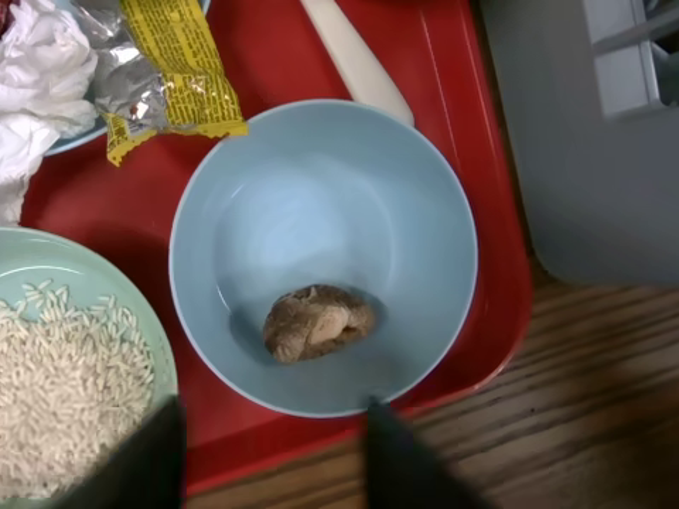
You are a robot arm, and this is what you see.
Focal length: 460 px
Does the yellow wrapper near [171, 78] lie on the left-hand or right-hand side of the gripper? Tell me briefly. Easy: left.
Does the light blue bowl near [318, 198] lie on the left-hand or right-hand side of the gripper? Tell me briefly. Easy: right.
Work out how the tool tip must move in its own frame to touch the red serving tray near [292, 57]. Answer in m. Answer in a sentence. You'd move 0.007 meters to the right, 0.062 meters up and 0.162 meters forward.
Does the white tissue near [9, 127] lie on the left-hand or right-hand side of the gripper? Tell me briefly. Easy: left.
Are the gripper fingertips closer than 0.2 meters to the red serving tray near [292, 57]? yes
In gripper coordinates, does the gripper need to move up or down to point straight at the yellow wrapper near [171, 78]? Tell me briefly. The gripper should go up.
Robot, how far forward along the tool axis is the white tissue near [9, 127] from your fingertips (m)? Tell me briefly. Roughly 0.098 meters.
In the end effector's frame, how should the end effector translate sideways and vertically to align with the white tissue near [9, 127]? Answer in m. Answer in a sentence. The gripper should go 0.097 meters to the left and 0.041 meters up.
